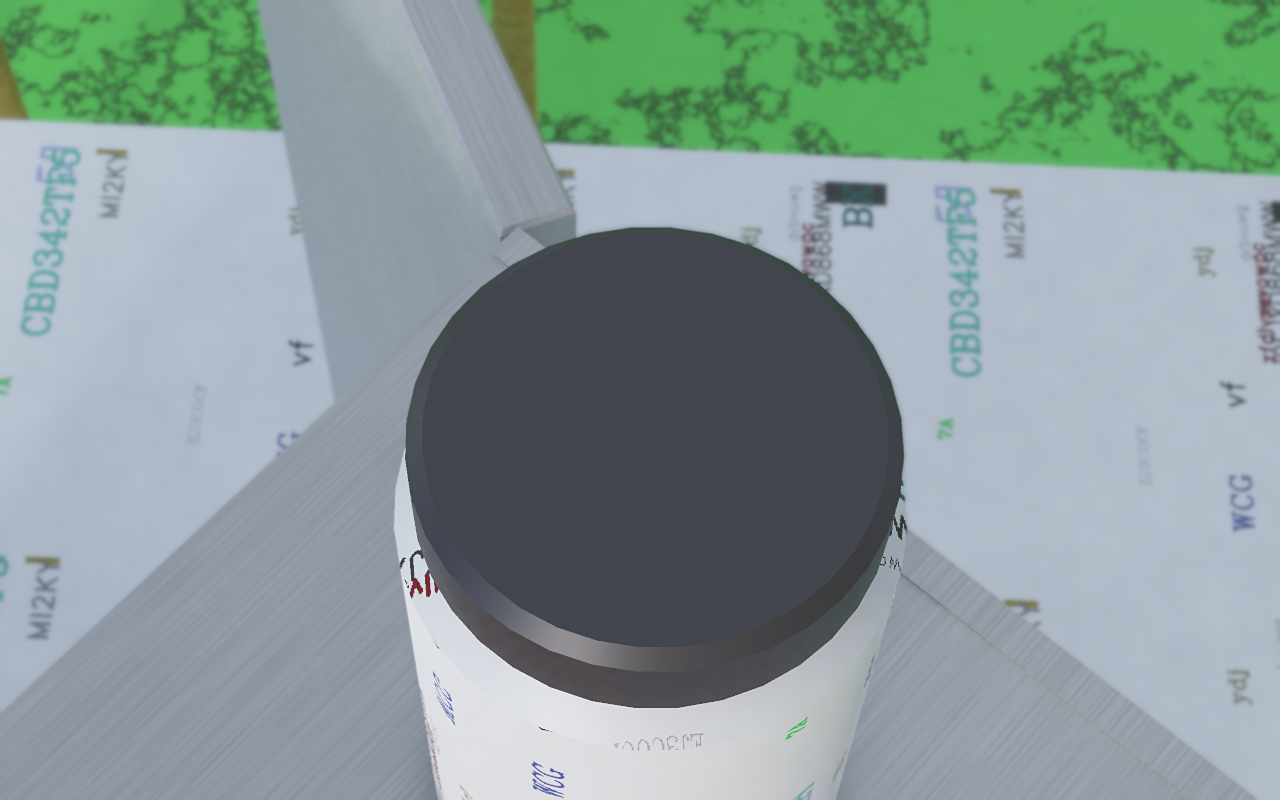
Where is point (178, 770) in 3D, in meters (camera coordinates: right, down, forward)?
(-0.070, 0.056, 0.366)

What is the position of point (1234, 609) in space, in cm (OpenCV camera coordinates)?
(25.8, 9.1, 104.6)

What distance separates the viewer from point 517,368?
0.28 m

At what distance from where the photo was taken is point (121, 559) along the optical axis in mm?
1046

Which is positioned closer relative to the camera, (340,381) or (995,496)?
(340,381)

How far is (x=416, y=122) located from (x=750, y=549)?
0.21 m

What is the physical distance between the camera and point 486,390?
27.3cm

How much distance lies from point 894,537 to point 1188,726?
30.35 inches

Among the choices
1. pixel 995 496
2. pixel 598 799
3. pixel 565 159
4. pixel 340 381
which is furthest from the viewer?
pixel 565 159

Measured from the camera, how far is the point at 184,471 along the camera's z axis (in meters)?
1.07

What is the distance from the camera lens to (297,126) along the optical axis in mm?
671

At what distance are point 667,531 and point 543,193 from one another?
6.30 inches

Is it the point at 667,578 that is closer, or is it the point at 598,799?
the point at 667,578

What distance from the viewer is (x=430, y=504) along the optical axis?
267mm

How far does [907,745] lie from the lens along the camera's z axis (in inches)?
14.58

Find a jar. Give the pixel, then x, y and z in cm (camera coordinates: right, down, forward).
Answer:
(648, 526), at (0.1, 1.4, 26.6)

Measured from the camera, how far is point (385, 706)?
371mm

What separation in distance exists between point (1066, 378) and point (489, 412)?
0.85m
